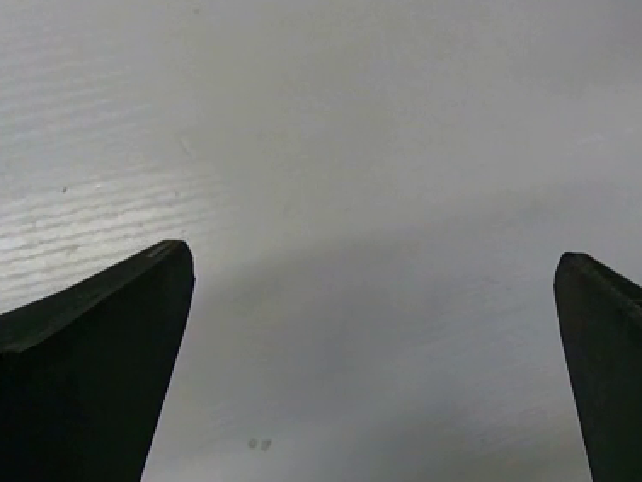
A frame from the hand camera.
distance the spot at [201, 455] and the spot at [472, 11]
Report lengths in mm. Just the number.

224

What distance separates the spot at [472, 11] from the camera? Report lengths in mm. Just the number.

299

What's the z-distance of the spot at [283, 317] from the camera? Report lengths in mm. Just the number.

281

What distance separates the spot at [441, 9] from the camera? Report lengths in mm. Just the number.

297

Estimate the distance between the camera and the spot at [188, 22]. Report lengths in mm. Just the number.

279

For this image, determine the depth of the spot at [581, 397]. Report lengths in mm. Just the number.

127

